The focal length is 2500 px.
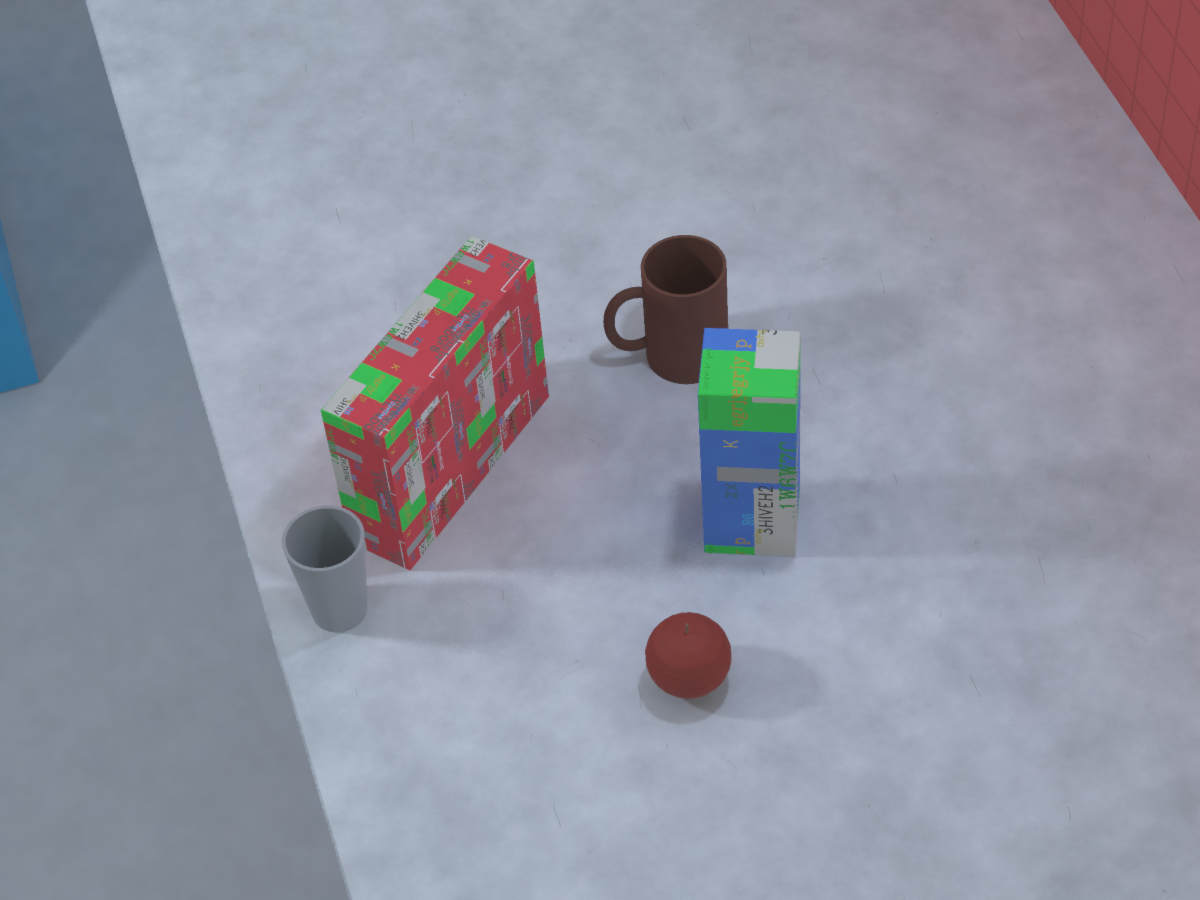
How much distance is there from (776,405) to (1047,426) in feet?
1.080

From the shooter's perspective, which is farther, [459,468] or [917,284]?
[917,284]

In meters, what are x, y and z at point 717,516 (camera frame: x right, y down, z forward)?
(0.095, 0.054, 2.025)

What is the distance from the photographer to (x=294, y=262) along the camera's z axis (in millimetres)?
2307

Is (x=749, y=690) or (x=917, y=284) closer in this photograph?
(x=749, y=690)

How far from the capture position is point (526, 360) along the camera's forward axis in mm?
2113

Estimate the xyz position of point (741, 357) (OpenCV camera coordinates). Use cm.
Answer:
(10.9, -7.1, 193.2)

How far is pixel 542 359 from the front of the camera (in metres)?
2.141

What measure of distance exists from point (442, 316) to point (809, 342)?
0.365 meters

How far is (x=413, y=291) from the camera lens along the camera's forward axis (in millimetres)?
2274

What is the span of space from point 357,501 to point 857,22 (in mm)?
782

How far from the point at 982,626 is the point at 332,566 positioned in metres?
0.519

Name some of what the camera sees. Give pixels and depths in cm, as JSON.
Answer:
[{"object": "cup", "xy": [329, 565], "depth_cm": 204.0}, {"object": "box", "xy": [438, 400], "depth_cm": 199.6}]

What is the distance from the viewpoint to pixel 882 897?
6.076 feet

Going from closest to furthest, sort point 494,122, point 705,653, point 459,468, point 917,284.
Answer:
point 705,653, point 459,468, point 917,284, point 494,122

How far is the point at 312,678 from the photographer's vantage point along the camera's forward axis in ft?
6.586

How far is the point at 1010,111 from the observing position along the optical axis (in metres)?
2.380

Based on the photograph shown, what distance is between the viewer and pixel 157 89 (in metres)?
2.470
